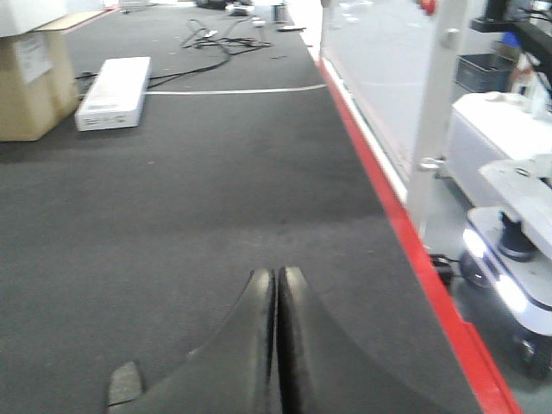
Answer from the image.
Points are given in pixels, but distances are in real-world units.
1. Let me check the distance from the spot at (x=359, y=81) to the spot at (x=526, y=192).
Approximately 60.2 centimeters
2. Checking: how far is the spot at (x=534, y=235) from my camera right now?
Approximately 115.1 centimeters
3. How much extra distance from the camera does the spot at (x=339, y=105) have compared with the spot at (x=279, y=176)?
Approximately 32.9 centimeters
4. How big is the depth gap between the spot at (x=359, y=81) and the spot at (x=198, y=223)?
Approximately 41.9 centimeters
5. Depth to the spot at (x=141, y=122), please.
Approximately 111.9 centimeters
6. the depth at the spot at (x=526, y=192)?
Approximately 125.6 centimeters
